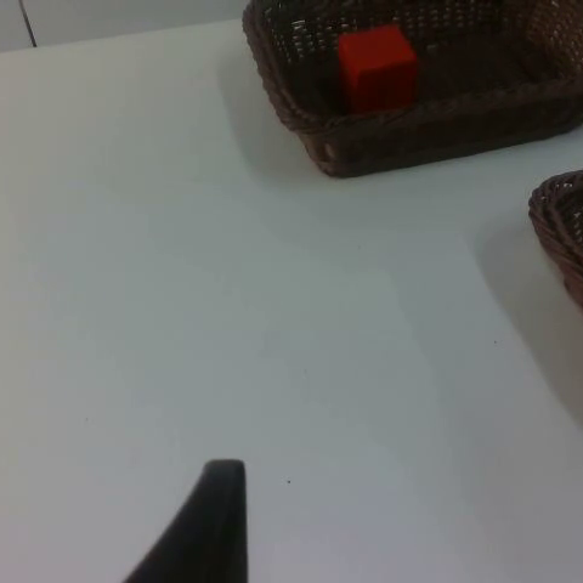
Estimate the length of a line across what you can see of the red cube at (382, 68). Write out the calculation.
True size ≈ 5.7 cm
Edge pixels: (342, 74), (416, 63)
Apparent size = sqrt((416 - 342)^2 + (74 - 63)^2) = 75 px
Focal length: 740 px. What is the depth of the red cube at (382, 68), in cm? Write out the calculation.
Distance = focal length * true size / apparent size = 740 * 5.7 / 75 = 56.2 cm
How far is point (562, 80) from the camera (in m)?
0.54
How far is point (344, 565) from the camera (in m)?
0.40
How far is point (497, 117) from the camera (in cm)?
55.2
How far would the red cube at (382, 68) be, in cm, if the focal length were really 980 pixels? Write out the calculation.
Distance = focal length * true size / apparent size = 980 * 5.7 / 75 = 74.5 cm
